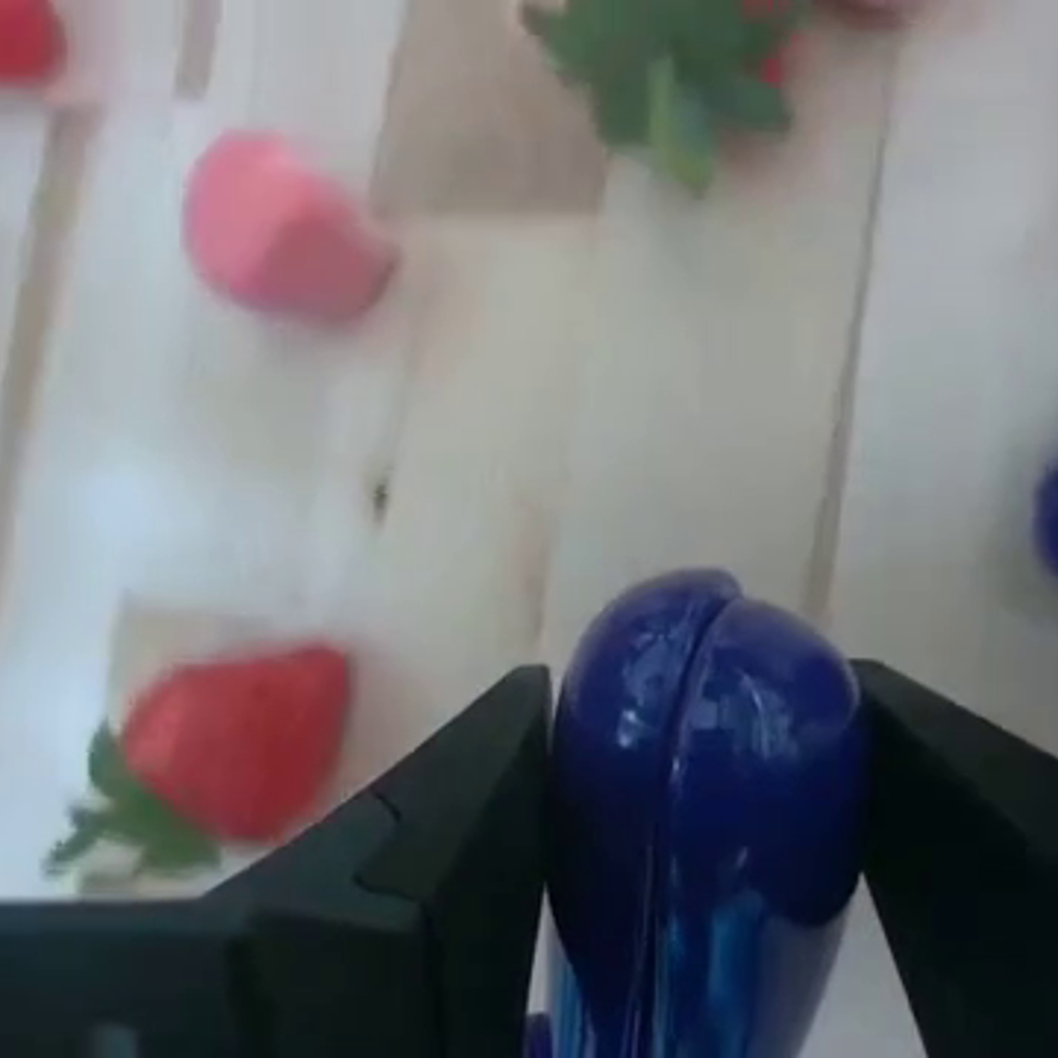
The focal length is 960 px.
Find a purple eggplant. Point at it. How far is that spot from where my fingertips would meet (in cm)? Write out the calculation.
Where the fingertips would meet: at (698, 696), depth ≈ 10.9 cm
Purple eggplant: at (706, 780), depth ≈ 8.1 cm
Forward = object depth - fingertip depth = 8.1 - 10.9 = -2.8 cm
Right of the fingertips ≈ -0.2 cm
Down from the fingertips ≈ 0.2 cm
Total distance = sqrt(forward^2 + right^2 + down^2) = sqrt((-2.8)^2 + (-0.2)^2 + 0.2^2) = 2.8 cm
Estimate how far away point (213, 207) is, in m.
0.15
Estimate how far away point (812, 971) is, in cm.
8.8
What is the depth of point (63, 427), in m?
0.20
